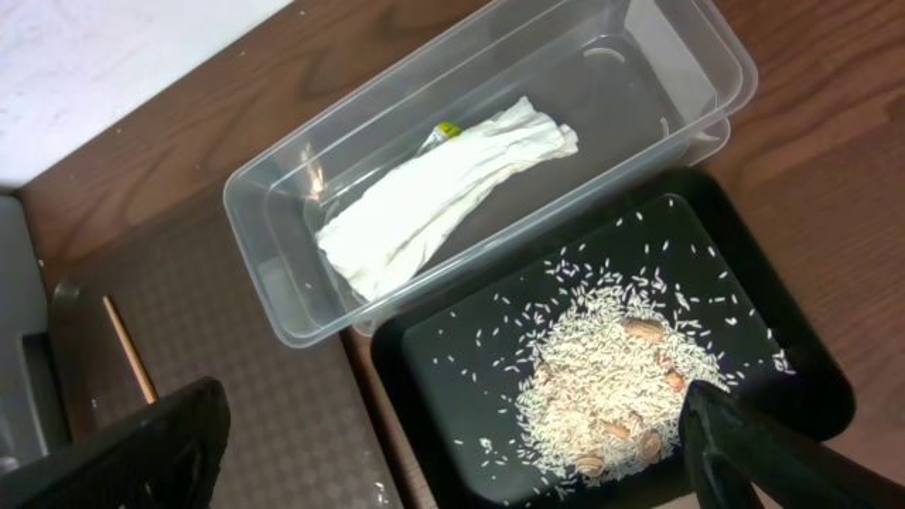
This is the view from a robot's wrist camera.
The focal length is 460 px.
> Distance of the white napkin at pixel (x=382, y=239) from the lens? Roughly is fine.
approx. 350 mm
> How far does the arm still need to advance before the fingertips are even with the black tray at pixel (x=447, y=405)? Roughly is fine.
approx. 210 mm
> What's the horizontal offset of the white napkin from the tool tip in this view? Roughly is fine.
left by 52 mm
> Side offset from my fingertips to the black tray? Roughly is fine.
left by 2 mm
